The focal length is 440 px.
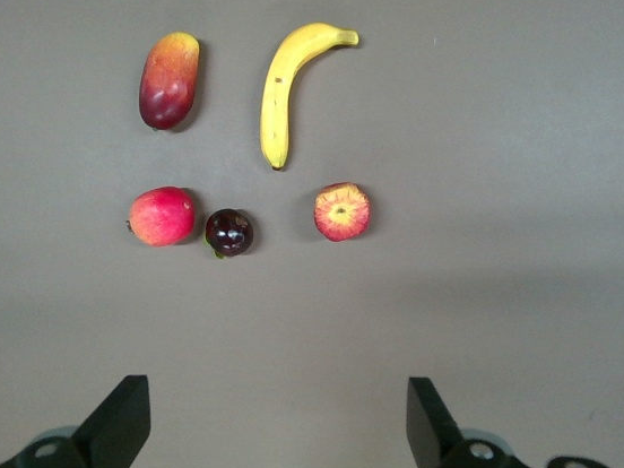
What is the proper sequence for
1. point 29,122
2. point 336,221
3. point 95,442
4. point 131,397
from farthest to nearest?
point 29,122
point 336,221
point 131,397
point 95,442

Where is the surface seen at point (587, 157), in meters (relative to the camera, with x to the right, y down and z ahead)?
(0.342, -0.095, 0.546)

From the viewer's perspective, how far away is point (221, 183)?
1.912 feet

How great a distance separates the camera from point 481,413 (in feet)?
1.934

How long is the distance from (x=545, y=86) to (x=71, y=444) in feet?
1.978

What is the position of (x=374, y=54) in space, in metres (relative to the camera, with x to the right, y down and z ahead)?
(0.079, -0.226, 0.552)

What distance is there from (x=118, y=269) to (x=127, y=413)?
0.519 metres

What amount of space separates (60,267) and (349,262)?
0.407m

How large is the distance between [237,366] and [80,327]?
0.234 metres

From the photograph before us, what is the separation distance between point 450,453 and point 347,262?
47.4cm

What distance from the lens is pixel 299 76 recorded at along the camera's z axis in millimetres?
561

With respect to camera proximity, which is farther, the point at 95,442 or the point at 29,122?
the point at 29,122

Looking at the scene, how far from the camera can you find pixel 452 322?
57.9cm

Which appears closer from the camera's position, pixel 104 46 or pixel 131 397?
pixel 131 397

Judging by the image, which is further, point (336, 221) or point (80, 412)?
point (80, 412)

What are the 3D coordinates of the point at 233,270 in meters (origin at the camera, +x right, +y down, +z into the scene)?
(-0.107, 0.050, 0.594)

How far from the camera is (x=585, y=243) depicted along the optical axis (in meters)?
0.557

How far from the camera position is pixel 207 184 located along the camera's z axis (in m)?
0.584

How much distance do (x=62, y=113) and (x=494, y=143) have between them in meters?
0.572

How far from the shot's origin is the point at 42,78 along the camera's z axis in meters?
0.583

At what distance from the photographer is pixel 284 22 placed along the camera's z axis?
1.821 feet

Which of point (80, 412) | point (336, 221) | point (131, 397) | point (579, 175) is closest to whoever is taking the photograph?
point (131, 397)

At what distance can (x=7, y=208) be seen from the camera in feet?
1.988
